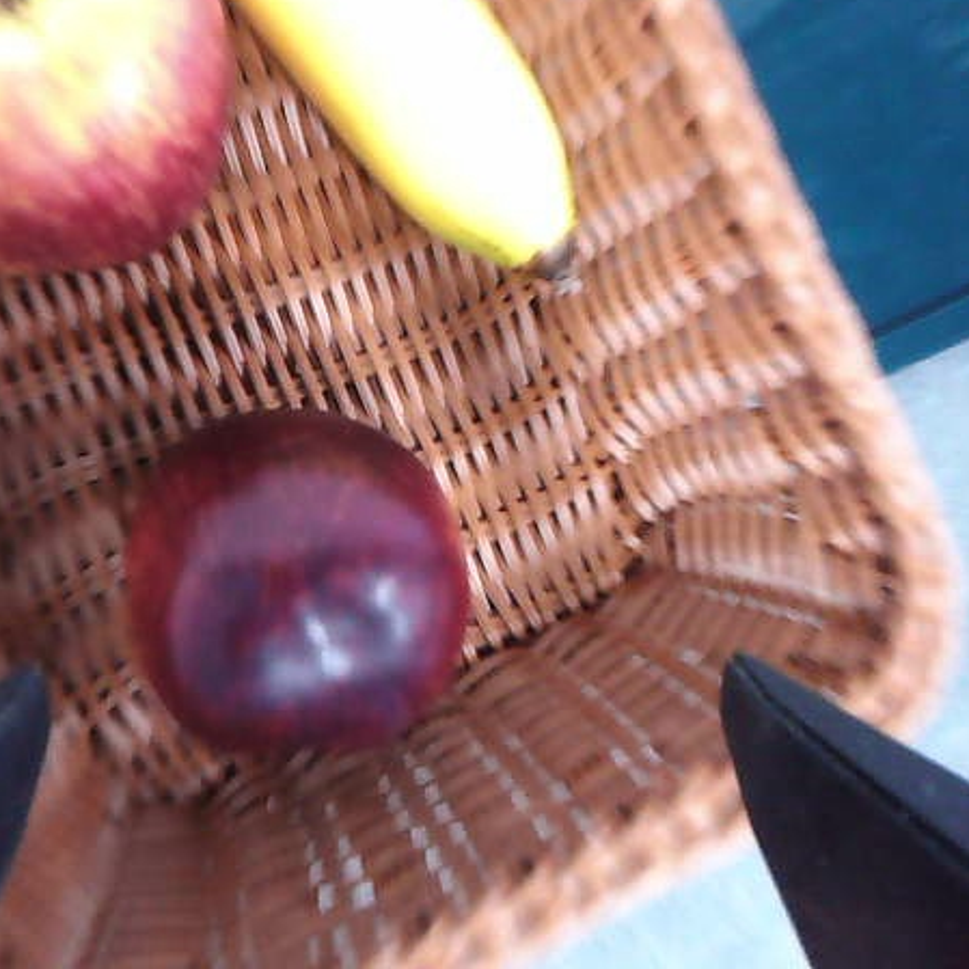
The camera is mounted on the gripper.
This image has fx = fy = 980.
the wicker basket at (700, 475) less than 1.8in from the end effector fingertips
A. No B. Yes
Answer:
A
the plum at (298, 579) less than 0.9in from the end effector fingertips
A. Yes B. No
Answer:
B
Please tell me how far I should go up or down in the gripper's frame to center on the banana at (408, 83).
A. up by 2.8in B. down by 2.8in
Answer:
A
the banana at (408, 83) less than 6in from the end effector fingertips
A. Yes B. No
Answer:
A
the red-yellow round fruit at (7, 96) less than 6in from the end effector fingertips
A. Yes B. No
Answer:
A
